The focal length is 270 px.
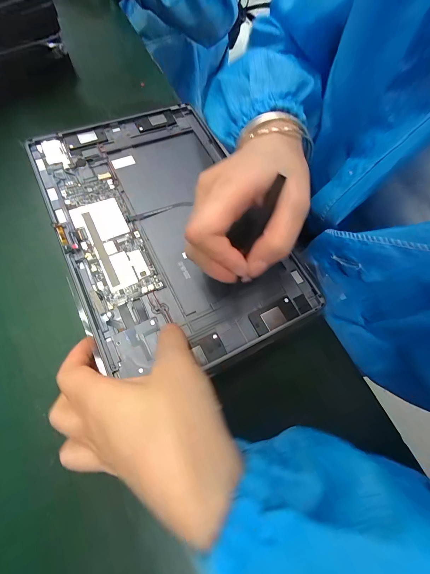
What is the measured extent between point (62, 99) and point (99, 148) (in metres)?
0.158

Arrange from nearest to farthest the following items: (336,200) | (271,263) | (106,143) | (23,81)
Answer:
(271,263), (336,200), (106,143), (23,81)

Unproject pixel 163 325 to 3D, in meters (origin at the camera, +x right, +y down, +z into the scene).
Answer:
(-0.037, 0.028, 0.195)

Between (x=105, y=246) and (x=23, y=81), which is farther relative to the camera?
(x=23, y=81)

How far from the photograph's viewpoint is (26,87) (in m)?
0.303

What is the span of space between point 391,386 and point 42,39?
523mm

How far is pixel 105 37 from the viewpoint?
42.9 cm

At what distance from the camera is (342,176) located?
0.239m

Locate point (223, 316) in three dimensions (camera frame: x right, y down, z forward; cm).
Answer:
(0.7, 2.2, 20.3)

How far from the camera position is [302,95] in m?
0.208

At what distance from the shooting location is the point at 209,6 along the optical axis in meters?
0.407

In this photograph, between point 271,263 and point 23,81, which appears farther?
point 23,81

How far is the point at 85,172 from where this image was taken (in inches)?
9.61

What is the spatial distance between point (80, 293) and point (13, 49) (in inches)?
10.66

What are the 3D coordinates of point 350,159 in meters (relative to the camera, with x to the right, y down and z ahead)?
(0.118, -0.111, 0.236)

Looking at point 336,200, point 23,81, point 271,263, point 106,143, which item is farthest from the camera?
point 23,81

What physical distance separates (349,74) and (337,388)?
0.806ft

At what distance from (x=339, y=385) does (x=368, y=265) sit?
99 millimetres

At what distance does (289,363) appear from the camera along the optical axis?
23.9cm

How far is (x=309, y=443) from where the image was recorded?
120mm

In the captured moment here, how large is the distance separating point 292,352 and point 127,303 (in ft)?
0.492

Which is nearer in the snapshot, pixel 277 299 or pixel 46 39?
pixel 277 299

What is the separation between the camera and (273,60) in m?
0.215
